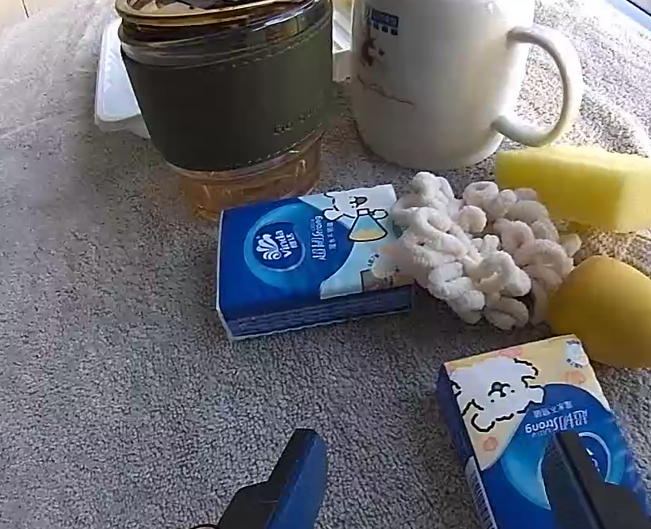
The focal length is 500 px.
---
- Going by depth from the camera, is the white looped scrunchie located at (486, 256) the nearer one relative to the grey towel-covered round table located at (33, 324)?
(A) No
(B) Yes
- B
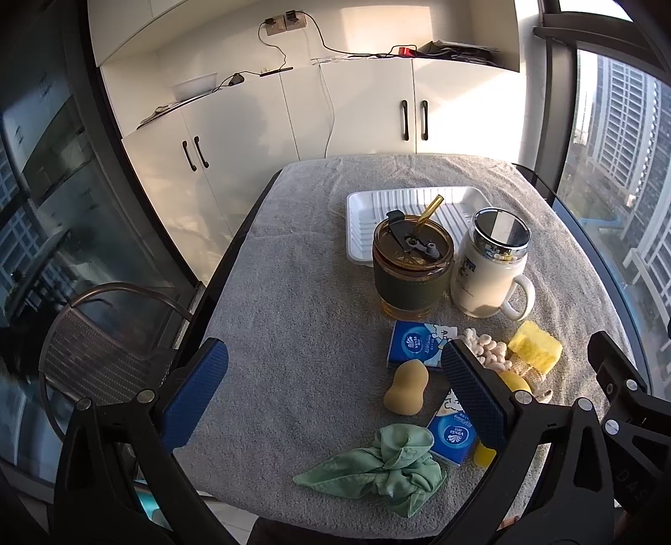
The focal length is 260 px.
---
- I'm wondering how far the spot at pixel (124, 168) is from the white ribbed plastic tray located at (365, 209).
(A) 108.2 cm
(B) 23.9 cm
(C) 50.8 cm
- A
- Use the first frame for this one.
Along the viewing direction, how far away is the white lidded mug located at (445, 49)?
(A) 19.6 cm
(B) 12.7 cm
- A
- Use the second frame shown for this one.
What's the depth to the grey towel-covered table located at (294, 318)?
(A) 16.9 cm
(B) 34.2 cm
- B
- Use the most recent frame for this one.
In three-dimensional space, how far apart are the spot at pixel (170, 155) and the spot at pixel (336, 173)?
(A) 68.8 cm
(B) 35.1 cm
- A
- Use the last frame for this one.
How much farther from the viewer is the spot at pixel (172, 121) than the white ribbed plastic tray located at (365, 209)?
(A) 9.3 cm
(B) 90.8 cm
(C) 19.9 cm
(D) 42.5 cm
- C
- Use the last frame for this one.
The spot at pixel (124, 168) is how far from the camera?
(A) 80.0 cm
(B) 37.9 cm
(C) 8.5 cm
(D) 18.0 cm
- A
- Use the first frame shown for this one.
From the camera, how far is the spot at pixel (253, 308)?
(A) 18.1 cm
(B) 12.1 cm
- A
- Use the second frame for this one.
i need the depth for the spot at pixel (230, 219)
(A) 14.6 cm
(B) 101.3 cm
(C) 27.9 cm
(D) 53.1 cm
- B
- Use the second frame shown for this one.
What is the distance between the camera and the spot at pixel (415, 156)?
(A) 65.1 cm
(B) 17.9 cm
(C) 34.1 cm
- A
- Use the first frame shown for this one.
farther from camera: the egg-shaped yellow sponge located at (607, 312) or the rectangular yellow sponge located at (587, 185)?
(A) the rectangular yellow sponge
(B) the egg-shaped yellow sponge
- A
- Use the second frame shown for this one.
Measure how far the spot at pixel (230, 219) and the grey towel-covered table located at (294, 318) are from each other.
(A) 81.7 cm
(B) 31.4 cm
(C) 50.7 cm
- A
